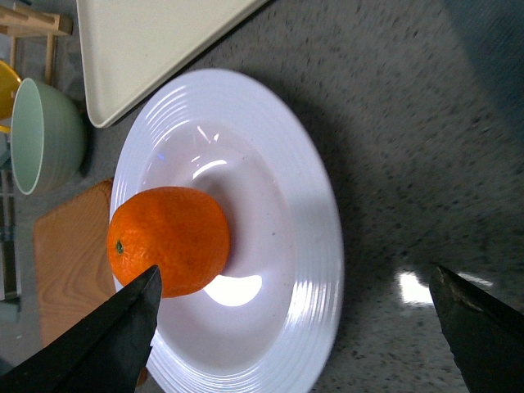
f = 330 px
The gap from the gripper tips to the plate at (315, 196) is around 0.06 meters.
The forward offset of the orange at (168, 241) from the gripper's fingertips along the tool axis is 0.07 meters.
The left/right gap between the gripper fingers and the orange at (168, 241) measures 0.06 meters to the left.
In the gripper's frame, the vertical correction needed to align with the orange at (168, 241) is 0.04 meters down.
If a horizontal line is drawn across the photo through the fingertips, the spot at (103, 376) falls below it.
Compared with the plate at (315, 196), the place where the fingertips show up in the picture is lower.
